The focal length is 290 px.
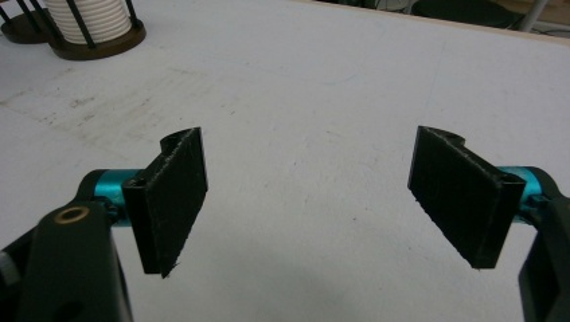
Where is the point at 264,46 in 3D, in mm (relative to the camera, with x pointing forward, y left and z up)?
(343, 24, 135)

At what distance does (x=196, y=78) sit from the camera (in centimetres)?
29.5

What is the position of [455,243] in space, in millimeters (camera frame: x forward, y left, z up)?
(86, -50, -24)

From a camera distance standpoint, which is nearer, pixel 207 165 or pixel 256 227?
pixel 256 227

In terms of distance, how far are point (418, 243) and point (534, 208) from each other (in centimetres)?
9.6

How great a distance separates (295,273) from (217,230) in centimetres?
5.3

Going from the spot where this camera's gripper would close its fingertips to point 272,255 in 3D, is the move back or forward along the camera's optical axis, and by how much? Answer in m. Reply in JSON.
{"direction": "forward", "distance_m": 0.049}

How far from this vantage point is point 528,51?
12.51 inches

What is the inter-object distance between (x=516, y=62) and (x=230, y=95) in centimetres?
29.8

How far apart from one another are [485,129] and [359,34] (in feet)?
0.64

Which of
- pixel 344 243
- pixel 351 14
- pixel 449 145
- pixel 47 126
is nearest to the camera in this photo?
pixel 449 145

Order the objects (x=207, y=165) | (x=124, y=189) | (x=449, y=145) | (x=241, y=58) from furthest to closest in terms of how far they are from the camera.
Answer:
(x=241, y=58) → (x=207, y=165) → (x=449, y=145) → (x=124, y=189)

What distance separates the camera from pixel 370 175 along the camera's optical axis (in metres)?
0.20

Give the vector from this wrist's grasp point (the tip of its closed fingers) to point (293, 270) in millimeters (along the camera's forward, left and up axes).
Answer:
(43, 4, -52)

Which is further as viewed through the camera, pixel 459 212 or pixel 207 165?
pixel 207 165

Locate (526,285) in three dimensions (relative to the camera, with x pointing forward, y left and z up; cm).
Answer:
(7.0, -5.8, -3.0)

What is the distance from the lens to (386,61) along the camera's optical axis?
310mm

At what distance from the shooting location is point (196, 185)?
102mm

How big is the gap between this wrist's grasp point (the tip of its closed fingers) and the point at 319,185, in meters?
0.09

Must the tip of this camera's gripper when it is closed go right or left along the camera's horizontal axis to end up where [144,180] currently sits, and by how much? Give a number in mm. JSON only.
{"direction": "left", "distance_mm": 43}

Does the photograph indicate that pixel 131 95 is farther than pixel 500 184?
Yes

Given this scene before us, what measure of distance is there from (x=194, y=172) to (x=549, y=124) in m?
0.28

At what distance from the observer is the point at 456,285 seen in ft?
0.49

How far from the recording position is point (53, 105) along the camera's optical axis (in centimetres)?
27.0

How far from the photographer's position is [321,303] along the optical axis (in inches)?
5.64

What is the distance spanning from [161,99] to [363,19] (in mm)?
283

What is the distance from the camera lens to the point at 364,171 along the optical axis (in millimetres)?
203
